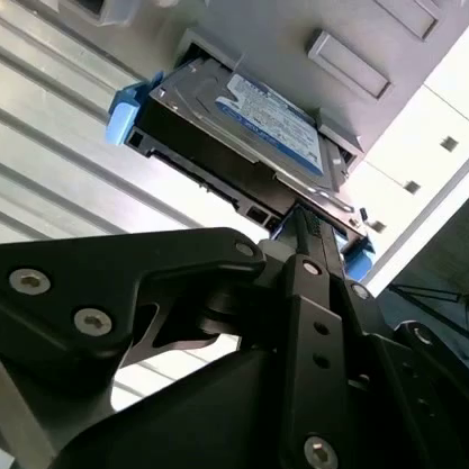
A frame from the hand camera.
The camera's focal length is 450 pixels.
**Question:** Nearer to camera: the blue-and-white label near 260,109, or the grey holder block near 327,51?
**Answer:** The blue-and-white label

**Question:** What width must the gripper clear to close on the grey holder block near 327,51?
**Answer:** 1.9 centimetres

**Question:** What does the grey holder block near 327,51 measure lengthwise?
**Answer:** 5.7 centimetres

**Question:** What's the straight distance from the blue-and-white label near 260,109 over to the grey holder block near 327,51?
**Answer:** 8.0 centimetres

